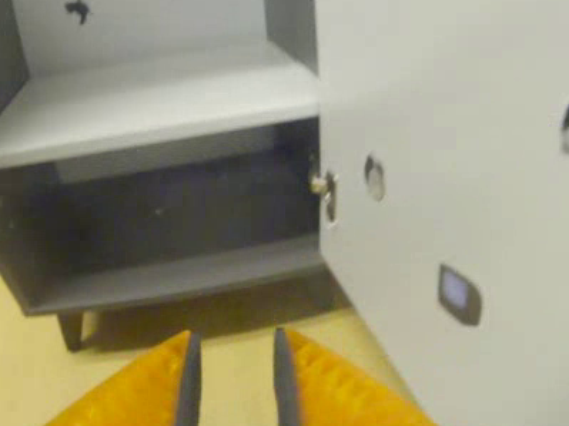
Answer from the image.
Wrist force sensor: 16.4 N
How far from the smooth pale shelf at pixel (149, 108) is the point at (191, 37), in cm? Answer: approximately 25.2 cm
What's the range from the camera to the smooth pale shelf at pixel (149, 108), in cm? Answer: approximately 43.4 cm
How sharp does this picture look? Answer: Soft and slightly blurry
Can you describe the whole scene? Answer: A small cabinet with a pale shelf and a dark lower compartment stands on short legs on a yellowish floor, with its white door swung open on the right. Two orange gripper fingers with dark tips reach in from the bottom of the view. The compartments look mostly empty.
How far back from the lens is the point at (191, 37), in cm? Answer: approximately 61.8 cm
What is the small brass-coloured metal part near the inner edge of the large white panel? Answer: A hinge
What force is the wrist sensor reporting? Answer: The wrist sensor is reporting a force of 16.4 N.
